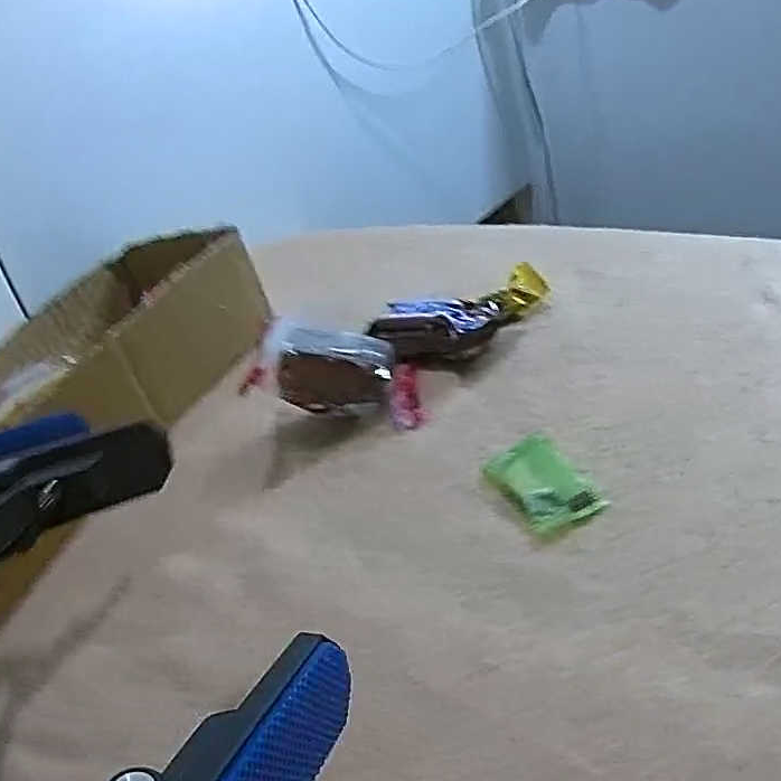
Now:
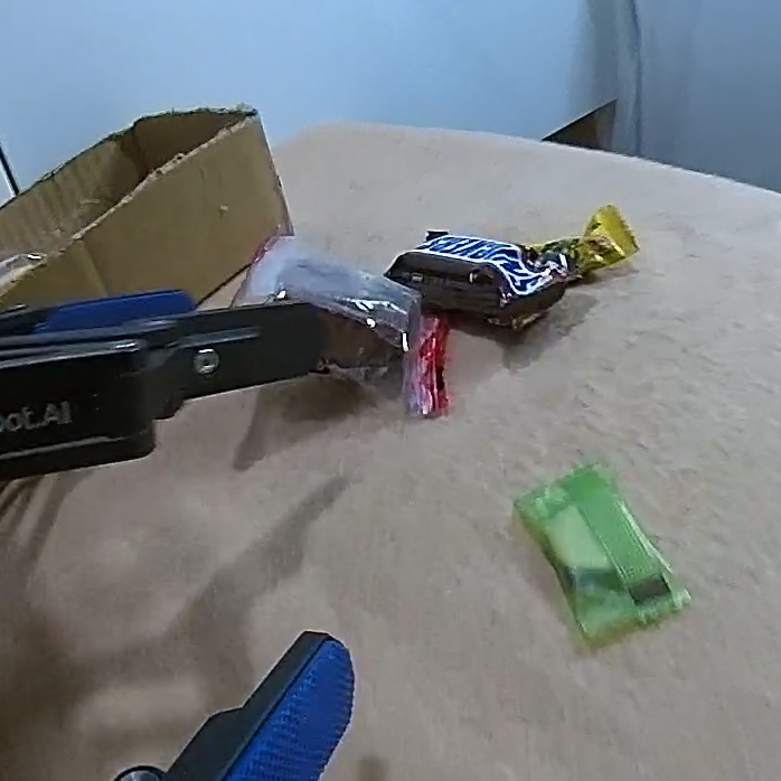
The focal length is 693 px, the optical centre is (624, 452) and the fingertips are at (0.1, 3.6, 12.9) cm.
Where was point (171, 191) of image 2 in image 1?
[180, 296]
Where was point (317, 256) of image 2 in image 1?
[310, 325]
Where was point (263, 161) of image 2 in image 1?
[246, 268]
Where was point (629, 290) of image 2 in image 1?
[548, 320]
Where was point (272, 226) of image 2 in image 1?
[262, 317]
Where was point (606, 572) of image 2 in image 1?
[548, 494]
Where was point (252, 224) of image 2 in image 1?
[247, 316]
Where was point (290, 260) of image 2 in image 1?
[291, 328]
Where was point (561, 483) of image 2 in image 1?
[511, 449]
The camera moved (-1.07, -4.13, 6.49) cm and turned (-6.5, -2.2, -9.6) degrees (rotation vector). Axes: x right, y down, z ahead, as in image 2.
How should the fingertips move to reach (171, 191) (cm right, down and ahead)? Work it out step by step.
Match in image 1: (180, 296)
Lens distortion: too large to triangulate
Depth by eye ≈ 21.8 cm
Right of the camera ≈ -18.0 cm
Down from the camera ≈ -10.4 cm
From the fingertips = (right, down, depth) − fingertips = (-18.0, -10.4, 21.8) − (0.1, 3.6, 12.9) = (-18.1, -14.0, 8.9) cm
Between the fingers? no
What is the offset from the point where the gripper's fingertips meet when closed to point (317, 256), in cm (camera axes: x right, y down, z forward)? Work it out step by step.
Match in image 1: (310, 325)
Lens distortion: significant, but it mostly cancels in the depth
Corrected for the turn = (310, 325) rotated by (6.5, 2.2, 9.6) degrees = (364, 195)
Disparity in y = 195 − 256 = -61 px
Pixels from centre = 195 − 452 = -257 px
Depth = (focal length × move down − pixels from centre × move ahead) / disparity = (693 × (-4.13) − (-257) × 6.49) / (-61) = (-2862.09 − (-1667.93)) / (-61) = -1194.16 / (-61) = 19.6 cm
Right of the camera ≈ -9.6 cm
Down from the camera ≈ -6.1 cm
From the fingertips = (right, down, depth) − fingertips = (-9.6, -6.1, 19.6) − (0.1, 3.6, 12.9) = (-9.7, -9.7, 6.7) cm
Between the fingers? no
